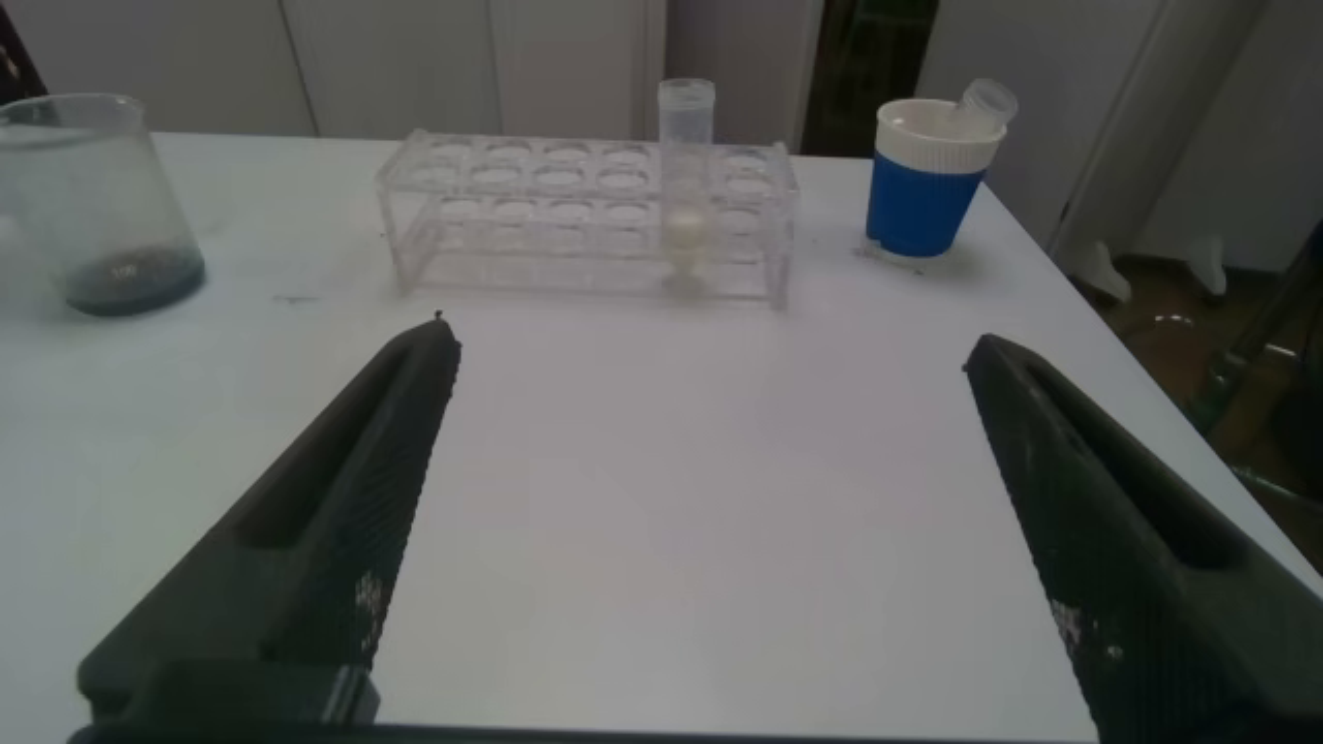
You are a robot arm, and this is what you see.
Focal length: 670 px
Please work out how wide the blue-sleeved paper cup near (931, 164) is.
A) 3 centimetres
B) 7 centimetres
B
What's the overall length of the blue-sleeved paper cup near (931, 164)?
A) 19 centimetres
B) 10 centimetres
B
